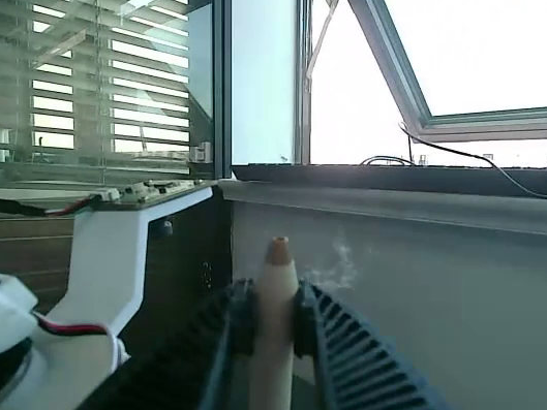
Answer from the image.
What's the range from the camera to the spot at pixel (271, 72)?
0.885 m
closer one? the pen near (273, 338) / the spot at pixel (205, 238)
the pen near (273, 338)
Report the depth value at the spot at pixel (355, 133).
1.044 m
Determine the distance from the spot at pixel (510, 96) to the pen near (273, 338).
0.997 m
Compute the depth of the spot at pixel (242, 109) in camera coordinates.
0.847 m
